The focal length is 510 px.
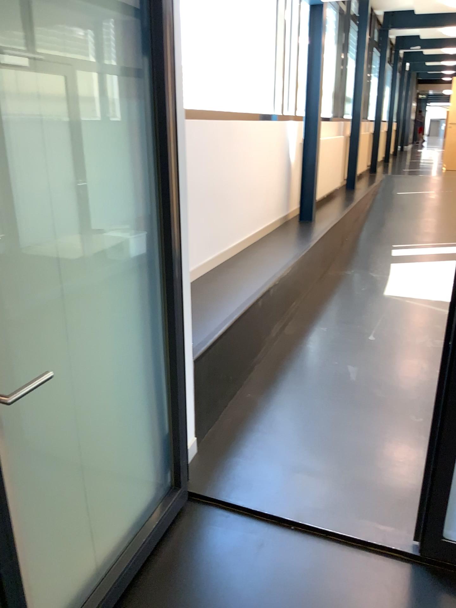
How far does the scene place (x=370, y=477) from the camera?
2281mm

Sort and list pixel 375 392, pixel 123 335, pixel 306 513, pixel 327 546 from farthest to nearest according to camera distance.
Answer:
pixel 375 392, pixel 306 513, pixel 327 546, pixel 123 335

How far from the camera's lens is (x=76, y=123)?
4.60 ft

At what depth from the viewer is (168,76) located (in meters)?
1.66

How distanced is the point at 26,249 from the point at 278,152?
4.05 metres

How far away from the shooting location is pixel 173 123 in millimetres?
1726

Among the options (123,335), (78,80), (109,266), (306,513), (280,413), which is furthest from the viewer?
(280,413)

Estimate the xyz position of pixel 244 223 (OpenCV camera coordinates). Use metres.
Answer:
(0.15, -0.65, 4.46)

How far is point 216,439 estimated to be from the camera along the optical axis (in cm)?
256

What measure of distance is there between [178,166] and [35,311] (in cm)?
93

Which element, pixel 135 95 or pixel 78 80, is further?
pixel 135 95

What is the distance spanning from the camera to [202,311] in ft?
9.48

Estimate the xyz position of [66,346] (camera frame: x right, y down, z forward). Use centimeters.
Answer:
(-47, 14, 148)

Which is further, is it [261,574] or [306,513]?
[306,513]

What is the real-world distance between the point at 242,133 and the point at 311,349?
6.12 ft

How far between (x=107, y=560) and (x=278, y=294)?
239 centimetres

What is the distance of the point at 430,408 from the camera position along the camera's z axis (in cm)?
283

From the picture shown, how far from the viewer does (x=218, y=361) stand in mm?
2705

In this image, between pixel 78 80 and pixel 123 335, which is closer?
pixel 78 80

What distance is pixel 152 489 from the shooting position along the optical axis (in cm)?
208

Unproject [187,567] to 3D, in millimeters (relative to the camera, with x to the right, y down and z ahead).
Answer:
(-145, 996, 1867)

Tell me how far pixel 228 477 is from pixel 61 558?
88 centimetres

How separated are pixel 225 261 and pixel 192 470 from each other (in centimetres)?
204
